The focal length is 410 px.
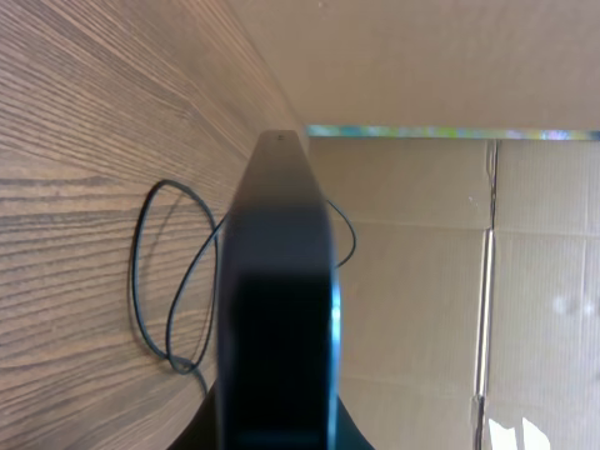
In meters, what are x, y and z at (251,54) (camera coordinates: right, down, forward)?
(-0.072, -0.251, 0.595)

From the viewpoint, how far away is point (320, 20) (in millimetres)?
542

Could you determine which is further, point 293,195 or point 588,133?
point 588,133

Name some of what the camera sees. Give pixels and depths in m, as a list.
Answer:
- dark blur before bright cardboard (441, 250): 0.990 m

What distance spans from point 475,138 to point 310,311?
1051 mm

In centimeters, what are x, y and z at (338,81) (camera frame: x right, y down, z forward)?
(6.8, -25.9, 73.8)

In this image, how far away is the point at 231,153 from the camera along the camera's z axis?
1.790ft

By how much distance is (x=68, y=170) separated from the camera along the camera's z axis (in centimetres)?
26.3

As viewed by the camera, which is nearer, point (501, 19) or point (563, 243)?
point (501, 19)

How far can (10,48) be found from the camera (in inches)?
8.53

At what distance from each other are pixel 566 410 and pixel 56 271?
42.40 inches

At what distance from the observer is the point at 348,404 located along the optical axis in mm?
1002

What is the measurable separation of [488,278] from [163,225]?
0.827m

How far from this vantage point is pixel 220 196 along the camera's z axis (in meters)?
0.515

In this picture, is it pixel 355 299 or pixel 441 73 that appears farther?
pixel 355 299

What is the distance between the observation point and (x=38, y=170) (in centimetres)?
23.9

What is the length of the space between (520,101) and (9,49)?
2.674ft

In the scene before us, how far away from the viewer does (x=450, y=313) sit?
97.9cm
